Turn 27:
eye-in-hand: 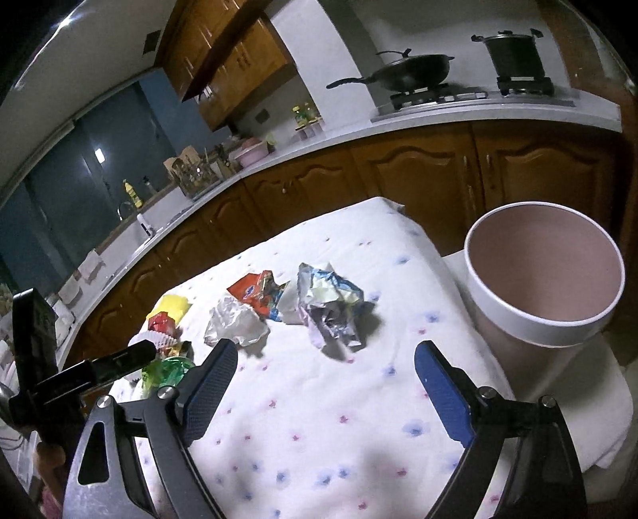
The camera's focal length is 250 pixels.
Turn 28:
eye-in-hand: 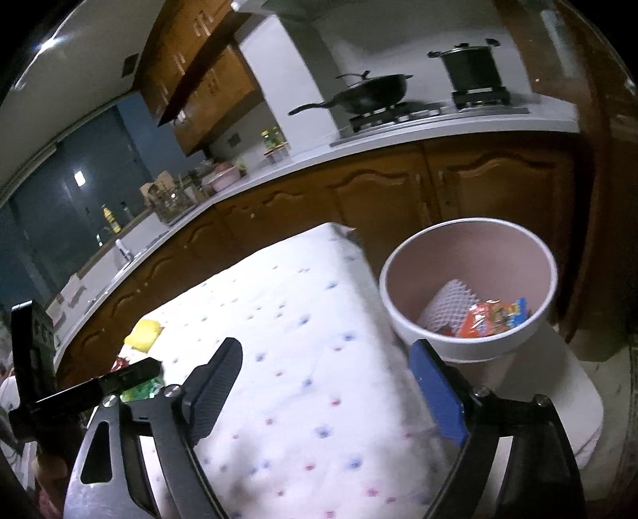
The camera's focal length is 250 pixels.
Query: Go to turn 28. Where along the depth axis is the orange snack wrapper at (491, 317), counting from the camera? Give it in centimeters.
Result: 26.0
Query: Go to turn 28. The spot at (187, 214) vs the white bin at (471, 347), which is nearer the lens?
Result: white bin at (471, 347)
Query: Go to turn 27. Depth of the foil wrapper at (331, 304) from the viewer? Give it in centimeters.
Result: 22.1
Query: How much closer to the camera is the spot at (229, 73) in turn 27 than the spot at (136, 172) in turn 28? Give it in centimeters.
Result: 38.8
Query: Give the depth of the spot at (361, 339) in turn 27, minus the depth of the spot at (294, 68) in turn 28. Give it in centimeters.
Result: -60.9
